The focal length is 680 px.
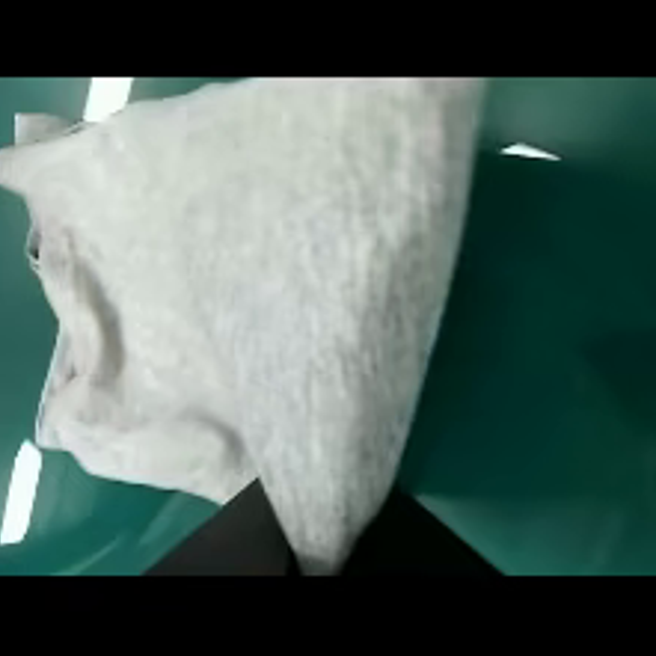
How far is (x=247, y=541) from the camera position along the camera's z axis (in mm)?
112

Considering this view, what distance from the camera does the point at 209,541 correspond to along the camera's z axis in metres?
0.112

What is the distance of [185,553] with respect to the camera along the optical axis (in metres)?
0.108

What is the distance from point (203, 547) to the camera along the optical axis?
110 millimetres

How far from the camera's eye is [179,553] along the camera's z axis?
10.8cm

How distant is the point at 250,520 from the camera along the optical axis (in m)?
0.120

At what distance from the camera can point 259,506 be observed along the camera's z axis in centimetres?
12.8
